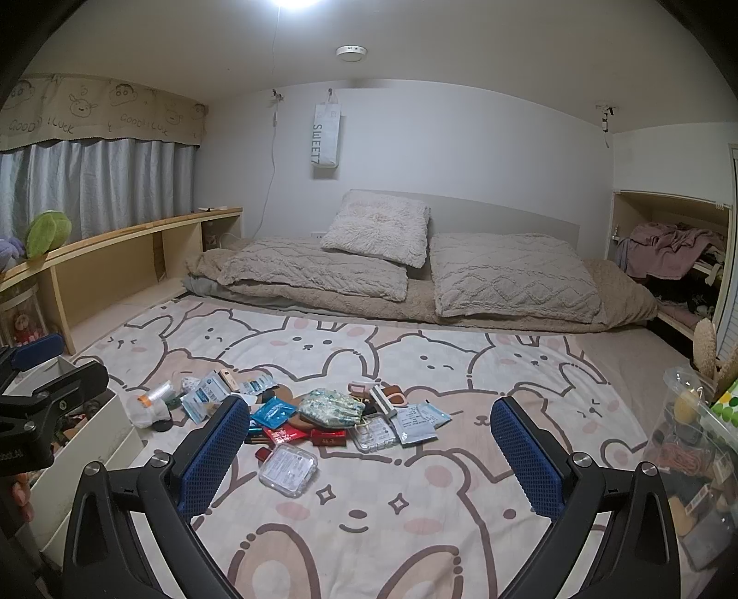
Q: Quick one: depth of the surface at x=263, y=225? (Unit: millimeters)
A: 1305
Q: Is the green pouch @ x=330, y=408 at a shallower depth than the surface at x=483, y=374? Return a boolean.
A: true
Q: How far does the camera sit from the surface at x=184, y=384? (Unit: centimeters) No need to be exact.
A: 47
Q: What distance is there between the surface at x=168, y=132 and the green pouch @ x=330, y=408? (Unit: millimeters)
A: 1430
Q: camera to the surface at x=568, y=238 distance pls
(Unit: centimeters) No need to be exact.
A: 115
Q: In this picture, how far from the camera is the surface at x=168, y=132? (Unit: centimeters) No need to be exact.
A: 87
